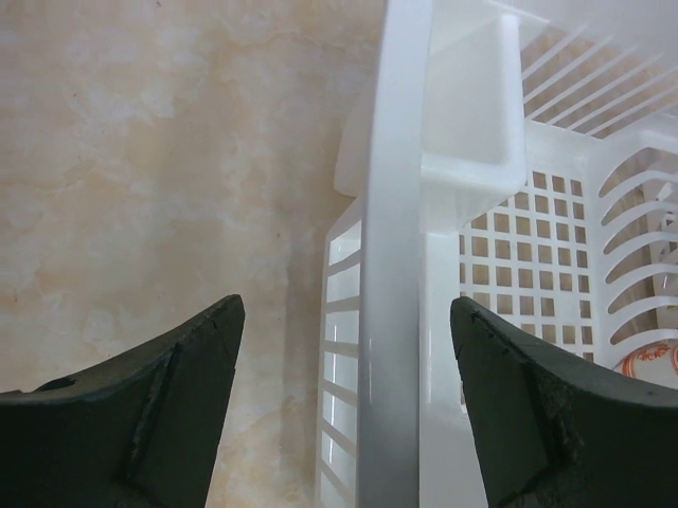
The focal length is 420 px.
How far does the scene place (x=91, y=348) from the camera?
207 millimetres

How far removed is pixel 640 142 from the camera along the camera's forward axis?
0.984 feet

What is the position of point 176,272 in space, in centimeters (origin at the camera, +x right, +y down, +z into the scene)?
(-9.2, 1.0, 22.7)

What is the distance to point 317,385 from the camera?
244 millimetres

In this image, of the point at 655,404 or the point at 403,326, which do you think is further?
the point at 403,326

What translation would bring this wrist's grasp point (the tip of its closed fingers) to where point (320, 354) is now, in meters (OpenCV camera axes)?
(-0.014, 0.035, 0.078)

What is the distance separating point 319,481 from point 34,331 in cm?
16.4

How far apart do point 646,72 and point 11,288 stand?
0.375 meters

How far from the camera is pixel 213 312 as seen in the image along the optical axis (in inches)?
4.98

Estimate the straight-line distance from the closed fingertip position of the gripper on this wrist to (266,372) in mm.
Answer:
107

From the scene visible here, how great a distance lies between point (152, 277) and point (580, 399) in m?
0.211

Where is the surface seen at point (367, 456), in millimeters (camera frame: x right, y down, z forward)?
(6, 49, 101)

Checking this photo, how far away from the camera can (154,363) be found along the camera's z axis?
0.087 meters

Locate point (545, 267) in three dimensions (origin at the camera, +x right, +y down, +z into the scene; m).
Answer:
(0.147, 0.009, 0.302)

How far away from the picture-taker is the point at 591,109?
0.290 m

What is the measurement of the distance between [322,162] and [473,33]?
0.112 meters

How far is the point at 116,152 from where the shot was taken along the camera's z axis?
0.226 metres

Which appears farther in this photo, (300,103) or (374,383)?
(300,103)

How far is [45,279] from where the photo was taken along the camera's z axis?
20.5cm

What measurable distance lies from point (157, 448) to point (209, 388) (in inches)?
1.19

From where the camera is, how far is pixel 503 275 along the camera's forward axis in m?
0.288

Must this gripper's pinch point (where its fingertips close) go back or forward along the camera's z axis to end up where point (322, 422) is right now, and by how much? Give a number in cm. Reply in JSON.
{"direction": "forward", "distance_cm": 7.3}

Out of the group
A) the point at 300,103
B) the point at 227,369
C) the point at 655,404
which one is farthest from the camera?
the point at 300,103

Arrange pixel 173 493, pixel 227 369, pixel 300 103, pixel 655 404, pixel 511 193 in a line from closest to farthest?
1. pixel 655 404
2. pixel 173 493
3. pixel 227 369
4. pixel 511 193
5. pixel 300 103

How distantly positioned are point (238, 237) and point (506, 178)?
0.485ft

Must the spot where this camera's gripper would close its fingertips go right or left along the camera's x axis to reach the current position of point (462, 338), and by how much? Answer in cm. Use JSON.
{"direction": "right", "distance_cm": 3.6}

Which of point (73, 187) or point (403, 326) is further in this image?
point (73, 187)
